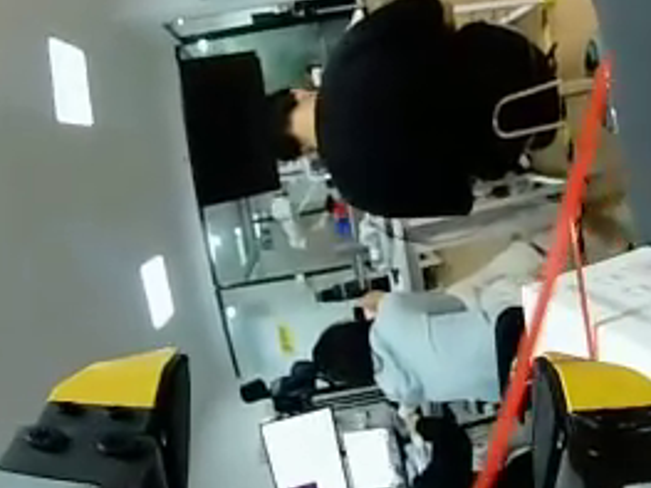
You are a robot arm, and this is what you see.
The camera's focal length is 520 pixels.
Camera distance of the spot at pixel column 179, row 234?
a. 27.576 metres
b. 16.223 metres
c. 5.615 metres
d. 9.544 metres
c
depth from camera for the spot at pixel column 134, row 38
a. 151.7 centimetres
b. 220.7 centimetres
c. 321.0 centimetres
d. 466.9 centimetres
d
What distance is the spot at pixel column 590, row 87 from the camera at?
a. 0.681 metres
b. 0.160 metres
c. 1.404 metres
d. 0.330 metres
c
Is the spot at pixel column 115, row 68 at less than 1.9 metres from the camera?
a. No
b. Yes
a
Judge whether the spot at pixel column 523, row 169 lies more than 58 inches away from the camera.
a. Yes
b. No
a
